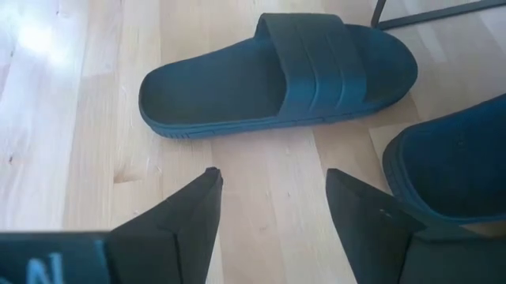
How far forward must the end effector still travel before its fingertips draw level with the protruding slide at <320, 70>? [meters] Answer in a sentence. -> The gripper's remaining advance to be level with the protruding slide at <320, 70> is 0.105 meters.
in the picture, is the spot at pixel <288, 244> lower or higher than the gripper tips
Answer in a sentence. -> The spot at pixel <288, 244> is lower in the picture.
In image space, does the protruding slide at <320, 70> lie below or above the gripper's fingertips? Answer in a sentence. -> The protruding slide at <320, 70> appears above the gripper's fingertips in the camera image.
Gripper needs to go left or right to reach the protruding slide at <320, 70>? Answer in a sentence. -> With respect to the fingers, the protruding slide at <320, 70> is located on the right.
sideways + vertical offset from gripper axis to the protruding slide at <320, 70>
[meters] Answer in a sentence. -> The in-plane displacement from the gripper axis to the protruding slide at <320, 70> amounts to 0.039 meters right and 0.038 meters up.
